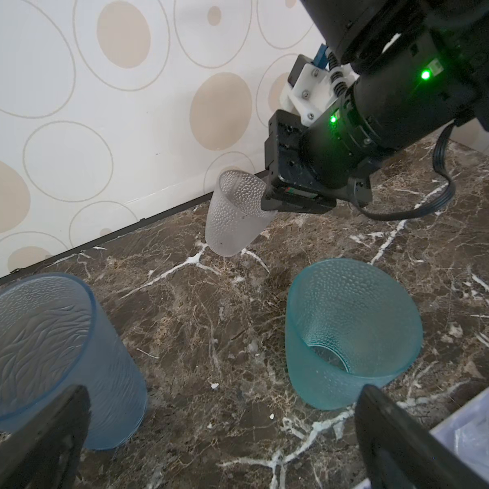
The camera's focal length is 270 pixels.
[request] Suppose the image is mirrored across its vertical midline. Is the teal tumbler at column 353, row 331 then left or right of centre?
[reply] left
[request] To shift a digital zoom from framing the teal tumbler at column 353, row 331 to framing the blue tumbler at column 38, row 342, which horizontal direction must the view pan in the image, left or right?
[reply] left
